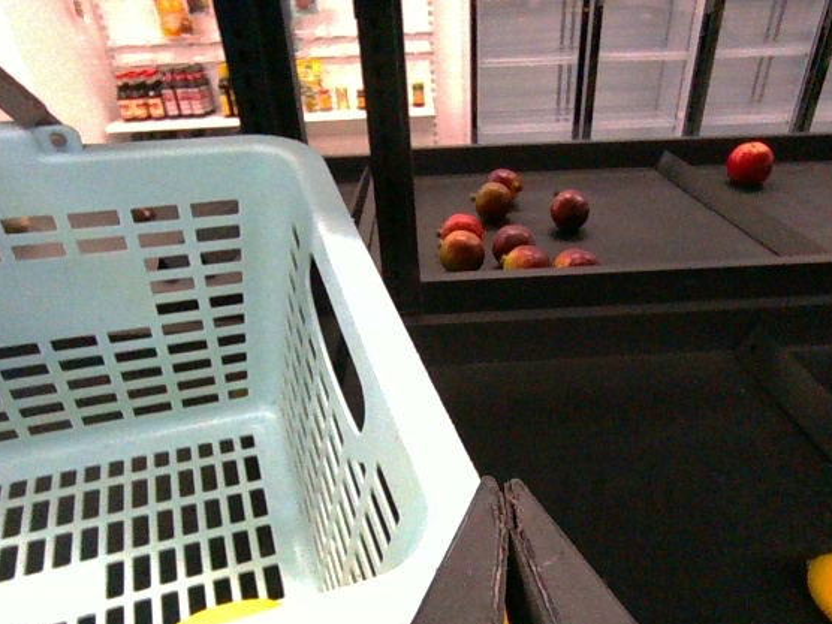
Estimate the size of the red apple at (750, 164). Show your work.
True size ≈ 9.7 cm
Opposite edges: (750, 142), (750, 184)
Size in pixels = 184 − 142 = 42 px
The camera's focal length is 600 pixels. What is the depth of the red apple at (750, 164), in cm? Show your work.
Distance = focal length × true size ÷ size in pixels = 600 × 9.7 ÷ 42 = 138.6 cm
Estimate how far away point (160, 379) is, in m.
0.382
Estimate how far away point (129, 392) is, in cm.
38.0
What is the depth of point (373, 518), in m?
0.220
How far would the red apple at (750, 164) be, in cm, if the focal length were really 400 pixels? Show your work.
Distance = focal length × true size ÷ size in pixels = 400 × 9.7 ÷ 42 = 92.4 cm
